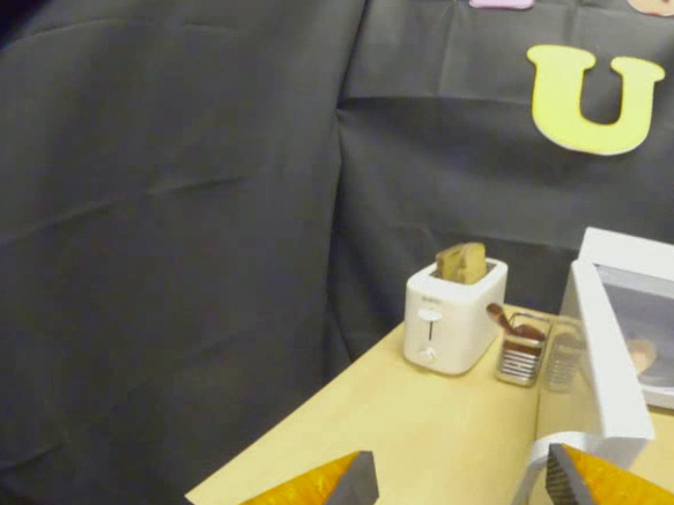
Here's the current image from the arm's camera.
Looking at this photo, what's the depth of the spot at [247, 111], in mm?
The camera is 750 mm from the spot at [247, 111].

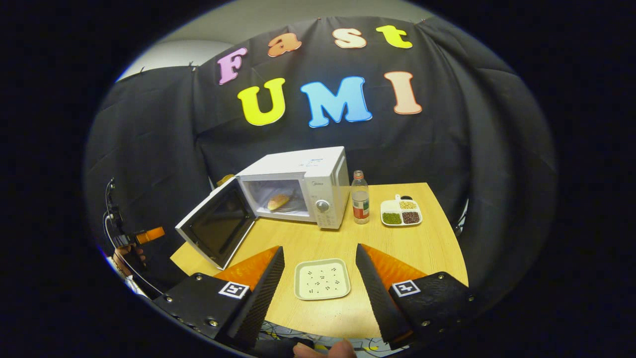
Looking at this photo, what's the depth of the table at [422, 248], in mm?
The camera is 366 mm from the table at [422, 248].

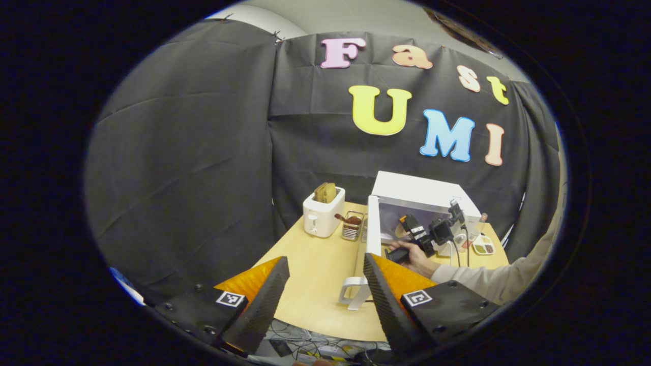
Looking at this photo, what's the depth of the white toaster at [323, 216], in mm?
The camera is 620 mm from the white toaster at [323, 216].

